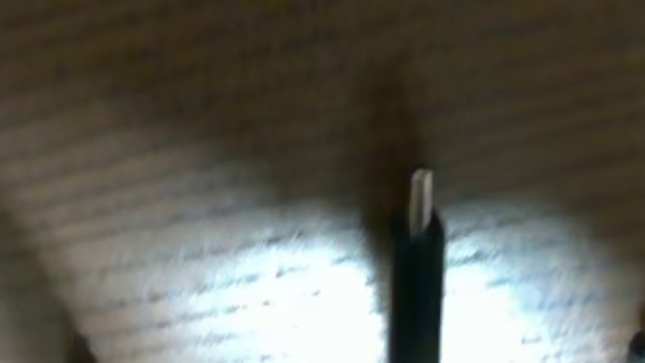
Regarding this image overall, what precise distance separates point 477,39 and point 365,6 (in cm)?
1.3

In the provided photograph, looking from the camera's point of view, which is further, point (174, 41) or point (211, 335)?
point (211, 335)

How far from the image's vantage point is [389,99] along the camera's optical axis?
72mm

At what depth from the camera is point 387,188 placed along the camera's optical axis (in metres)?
0.08

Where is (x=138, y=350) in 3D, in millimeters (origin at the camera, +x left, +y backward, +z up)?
(27, -92, -24)

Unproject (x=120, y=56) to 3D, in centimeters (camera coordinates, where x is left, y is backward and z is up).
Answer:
(2.2, -7.0, 1.4)

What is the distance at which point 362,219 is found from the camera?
8.0 centimetres

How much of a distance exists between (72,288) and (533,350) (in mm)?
66

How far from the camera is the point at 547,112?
0.07 metres

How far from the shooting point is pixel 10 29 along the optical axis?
0.07 m

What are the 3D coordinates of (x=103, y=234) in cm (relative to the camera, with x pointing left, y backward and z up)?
(2.8, -8.2, -0.7)

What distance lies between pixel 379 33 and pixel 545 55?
1.9 cm

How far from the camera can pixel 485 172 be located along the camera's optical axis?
77 mm

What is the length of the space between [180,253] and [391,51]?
3.8cm

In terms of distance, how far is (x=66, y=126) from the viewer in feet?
0.24

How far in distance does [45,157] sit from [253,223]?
0.086 ft

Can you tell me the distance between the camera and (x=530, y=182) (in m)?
0.08

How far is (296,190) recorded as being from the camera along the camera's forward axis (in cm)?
7.8

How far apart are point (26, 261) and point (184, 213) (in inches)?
0.91
